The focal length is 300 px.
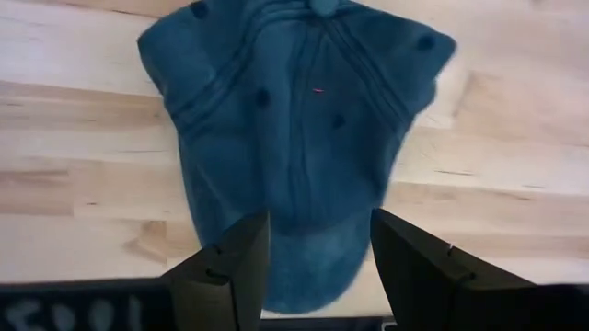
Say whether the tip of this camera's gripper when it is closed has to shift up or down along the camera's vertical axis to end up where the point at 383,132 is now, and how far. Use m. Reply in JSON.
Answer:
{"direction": "up", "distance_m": 0.043}

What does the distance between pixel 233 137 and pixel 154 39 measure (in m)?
0.068

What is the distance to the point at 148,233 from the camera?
0.253m

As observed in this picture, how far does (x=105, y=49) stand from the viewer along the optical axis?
0.191 metres

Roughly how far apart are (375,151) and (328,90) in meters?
0.051

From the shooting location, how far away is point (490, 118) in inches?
10.63

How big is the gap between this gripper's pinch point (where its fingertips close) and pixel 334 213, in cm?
9.9

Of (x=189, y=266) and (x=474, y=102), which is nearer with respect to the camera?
(x=189, y=266)

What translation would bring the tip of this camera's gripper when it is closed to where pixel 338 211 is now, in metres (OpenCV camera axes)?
(0.018, 0.010, 0.097)

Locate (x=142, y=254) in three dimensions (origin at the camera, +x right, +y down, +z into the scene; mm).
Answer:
(-136, 75, 261)

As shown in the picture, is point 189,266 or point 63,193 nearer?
point 189,266

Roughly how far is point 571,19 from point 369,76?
0.662ft

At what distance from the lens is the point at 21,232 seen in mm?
234

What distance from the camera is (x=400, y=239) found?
0.265 ft

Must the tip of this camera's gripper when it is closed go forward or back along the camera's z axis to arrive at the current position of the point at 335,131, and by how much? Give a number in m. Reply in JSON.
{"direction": "forward", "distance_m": 0.085}

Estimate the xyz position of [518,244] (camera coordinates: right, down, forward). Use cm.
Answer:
(25.6, 8.7, 34.1)

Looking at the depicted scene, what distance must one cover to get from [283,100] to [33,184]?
200 millimetres

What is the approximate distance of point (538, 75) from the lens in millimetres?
262

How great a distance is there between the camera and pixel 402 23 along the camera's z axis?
0.181 metres

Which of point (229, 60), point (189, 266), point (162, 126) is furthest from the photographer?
point (162, 126)

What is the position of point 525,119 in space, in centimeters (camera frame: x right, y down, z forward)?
(21.6, -4.6, 27.8)

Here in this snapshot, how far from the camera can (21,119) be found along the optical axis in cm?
20.1

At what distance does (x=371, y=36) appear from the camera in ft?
0.598

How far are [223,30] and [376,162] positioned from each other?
0.412ft

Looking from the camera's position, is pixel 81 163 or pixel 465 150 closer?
pixel 81 163

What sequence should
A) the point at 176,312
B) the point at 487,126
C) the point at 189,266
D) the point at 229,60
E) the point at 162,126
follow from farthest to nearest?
the point at 487,126, the point at 162,126, the point at 229,60, the point at 189,266, the point at 176,312

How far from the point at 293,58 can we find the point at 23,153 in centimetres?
20.2
